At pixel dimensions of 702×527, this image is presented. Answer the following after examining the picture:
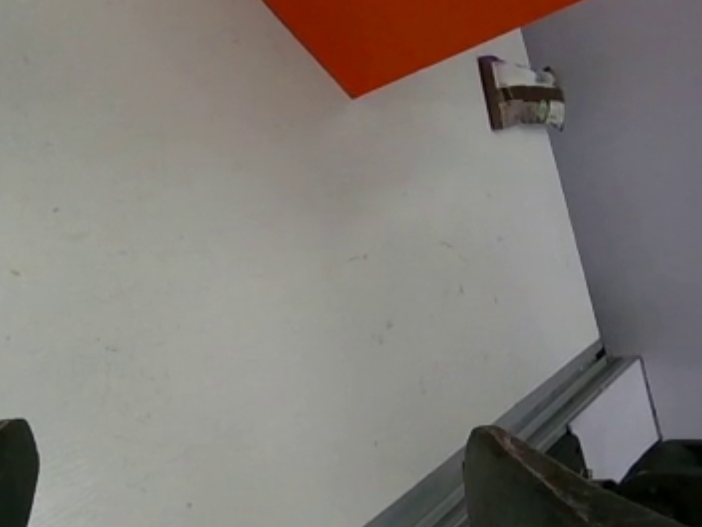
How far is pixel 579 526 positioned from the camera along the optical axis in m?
0.09

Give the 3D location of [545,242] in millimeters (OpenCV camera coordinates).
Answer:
(176, -17, 740)

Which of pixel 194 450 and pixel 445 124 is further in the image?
pixel 445 124

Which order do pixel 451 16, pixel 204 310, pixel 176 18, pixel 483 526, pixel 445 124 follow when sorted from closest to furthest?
pixel 483 526
pixel 204 310
pixel 176 18
pixel 451 16
pixel 445 124

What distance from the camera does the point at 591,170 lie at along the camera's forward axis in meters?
0.83

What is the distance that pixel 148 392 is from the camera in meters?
0.37

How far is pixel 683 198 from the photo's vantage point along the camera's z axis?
0.79 metres

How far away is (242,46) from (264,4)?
39mm

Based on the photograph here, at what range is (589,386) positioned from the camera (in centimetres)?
77.7

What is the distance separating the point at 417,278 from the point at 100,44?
0.27 metres

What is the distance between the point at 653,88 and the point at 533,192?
0.16 m

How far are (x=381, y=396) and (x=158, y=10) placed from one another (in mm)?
265

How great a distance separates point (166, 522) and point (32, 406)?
0.09 metres

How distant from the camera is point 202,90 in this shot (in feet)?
1.43

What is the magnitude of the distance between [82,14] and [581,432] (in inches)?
21.57

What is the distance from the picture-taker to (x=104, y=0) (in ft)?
1.30

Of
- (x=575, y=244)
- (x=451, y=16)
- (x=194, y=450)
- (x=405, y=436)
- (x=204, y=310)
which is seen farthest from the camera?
(x=575, y=244)

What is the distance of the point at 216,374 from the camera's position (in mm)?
402

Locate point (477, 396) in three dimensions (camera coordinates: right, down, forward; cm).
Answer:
(9.6, 10.2, 60.0)

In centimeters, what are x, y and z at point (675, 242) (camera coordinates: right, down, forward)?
(31.6, -1.8, 80.5)

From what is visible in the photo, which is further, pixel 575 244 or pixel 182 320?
pixel 575 244

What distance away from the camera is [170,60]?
1.385ft
